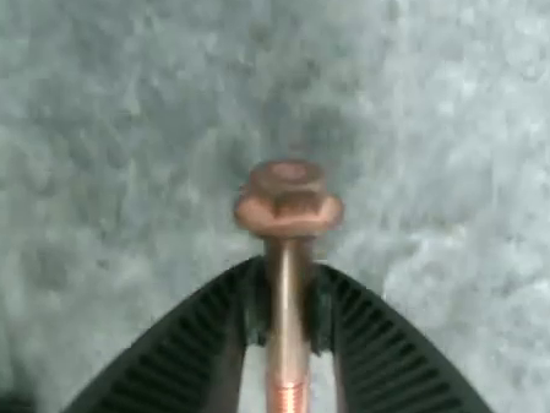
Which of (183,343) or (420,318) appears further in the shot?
(420,318)

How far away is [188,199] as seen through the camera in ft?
0.471

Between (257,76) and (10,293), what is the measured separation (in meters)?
0.085

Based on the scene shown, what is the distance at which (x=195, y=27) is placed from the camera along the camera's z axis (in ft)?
0.454

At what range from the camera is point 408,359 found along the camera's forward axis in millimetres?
94

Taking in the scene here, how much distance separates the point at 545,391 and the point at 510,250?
3.8 centimetres

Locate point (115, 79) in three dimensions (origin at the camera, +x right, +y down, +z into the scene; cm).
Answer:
(-4.0, -3.2, 14.2)

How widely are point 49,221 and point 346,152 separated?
7.8 cm

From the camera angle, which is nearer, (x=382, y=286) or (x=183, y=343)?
(x=183, y=343)

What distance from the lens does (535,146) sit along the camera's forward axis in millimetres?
134

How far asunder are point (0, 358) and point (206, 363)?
8.3cm

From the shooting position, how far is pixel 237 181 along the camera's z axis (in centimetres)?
14.2

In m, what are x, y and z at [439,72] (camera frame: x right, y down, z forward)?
(0.041, -0.034, 0.135)

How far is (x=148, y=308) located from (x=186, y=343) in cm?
5.1

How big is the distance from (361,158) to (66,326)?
0.087 meters

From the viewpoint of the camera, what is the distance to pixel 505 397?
0.466ft

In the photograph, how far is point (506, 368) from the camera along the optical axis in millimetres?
141

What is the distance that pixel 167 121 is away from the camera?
0.142 meters

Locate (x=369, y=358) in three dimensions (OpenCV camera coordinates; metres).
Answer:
(0.016, 0.026, 0.097)

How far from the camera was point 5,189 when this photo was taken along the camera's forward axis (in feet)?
0.484

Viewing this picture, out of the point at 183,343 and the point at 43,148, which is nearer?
the point at 183,343
